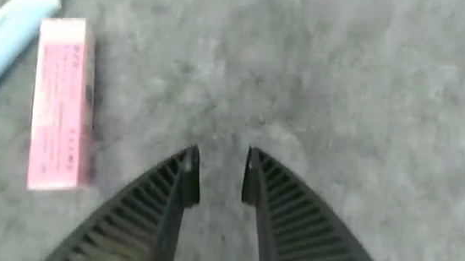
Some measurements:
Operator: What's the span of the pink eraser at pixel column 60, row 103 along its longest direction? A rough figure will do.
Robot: 6 centimetres end to end.
